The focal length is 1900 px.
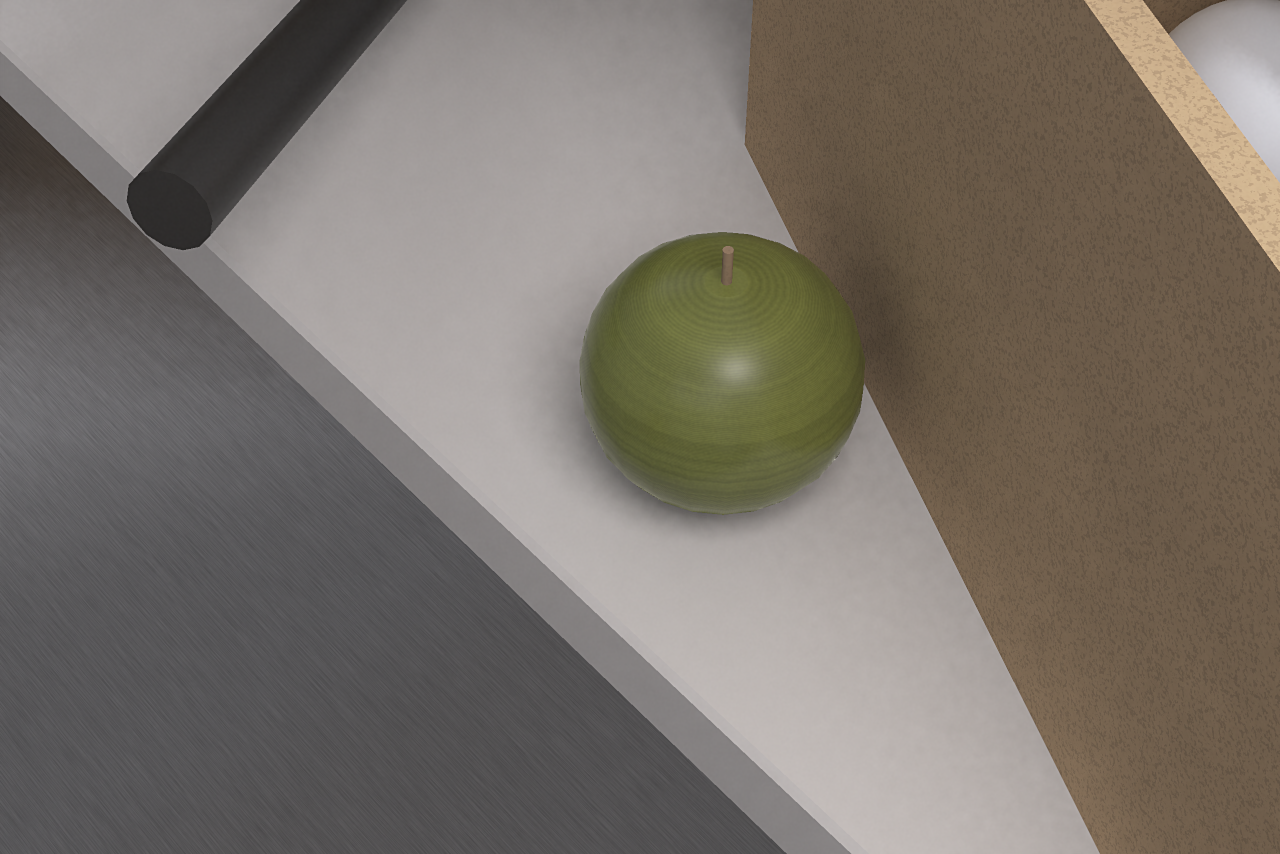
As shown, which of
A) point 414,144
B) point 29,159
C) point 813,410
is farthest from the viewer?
point 29,159

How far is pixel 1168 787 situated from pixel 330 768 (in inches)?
37.77

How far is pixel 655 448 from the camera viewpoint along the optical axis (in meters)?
0.43

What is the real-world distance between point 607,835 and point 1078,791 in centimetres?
84.6

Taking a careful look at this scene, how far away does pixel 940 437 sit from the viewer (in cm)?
45.1

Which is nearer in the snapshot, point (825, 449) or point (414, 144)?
point (825, 449)

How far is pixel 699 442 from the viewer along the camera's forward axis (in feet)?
1.41

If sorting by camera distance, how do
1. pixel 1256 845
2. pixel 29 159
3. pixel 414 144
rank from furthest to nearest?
pixel 29 159, pixel 414 144, pixel 1256 845

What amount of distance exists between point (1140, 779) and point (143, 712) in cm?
101.7

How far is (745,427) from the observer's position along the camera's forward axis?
0.43 meters

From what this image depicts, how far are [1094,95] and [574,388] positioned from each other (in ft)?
0.64

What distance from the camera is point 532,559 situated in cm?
46.9

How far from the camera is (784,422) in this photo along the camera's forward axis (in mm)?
430

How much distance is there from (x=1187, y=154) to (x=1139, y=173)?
0.02 meters

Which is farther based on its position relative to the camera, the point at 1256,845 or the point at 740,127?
the point at 740,127

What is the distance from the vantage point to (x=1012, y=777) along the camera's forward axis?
1.394ft

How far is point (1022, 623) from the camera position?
0.43 m

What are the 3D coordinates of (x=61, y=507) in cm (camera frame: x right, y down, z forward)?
(-42.6, 5.9, 140.3)

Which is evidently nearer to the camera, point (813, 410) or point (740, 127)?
point (813, 410)

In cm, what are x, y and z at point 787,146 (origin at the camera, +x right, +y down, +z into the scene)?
(4.0, -7.6, 51.7)

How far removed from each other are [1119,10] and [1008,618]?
15.7 centimetres

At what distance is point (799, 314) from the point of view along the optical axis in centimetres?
43.3

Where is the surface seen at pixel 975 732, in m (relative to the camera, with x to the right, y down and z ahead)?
(0.076, 0.069, 0.432)
